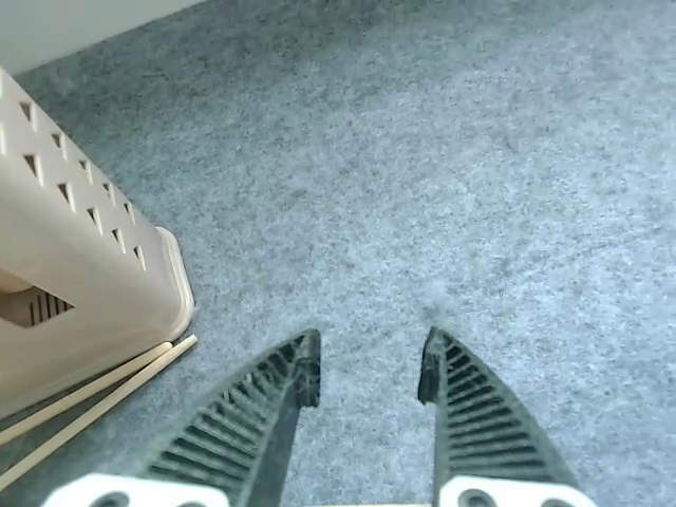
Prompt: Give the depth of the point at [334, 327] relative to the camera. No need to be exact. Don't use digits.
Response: twenty-three centimetres

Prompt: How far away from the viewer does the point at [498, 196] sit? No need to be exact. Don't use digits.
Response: twenty-five centimetres

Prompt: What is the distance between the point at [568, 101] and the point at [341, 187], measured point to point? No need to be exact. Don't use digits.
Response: fourteen centimetres

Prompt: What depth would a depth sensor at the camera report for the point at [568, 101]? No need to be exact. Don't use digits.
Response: twenty-seven centimetres

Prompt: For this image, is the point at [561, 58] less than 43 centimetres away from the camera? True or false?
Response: true

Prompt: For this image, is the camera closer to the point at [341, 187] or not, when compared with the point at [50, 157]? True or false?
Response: false

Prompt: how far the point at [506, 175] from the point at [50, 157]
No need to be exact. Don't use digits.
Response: twenty-one centimetres

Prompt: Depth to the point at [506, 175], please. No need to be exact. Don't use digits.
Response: twenty-six centimetres

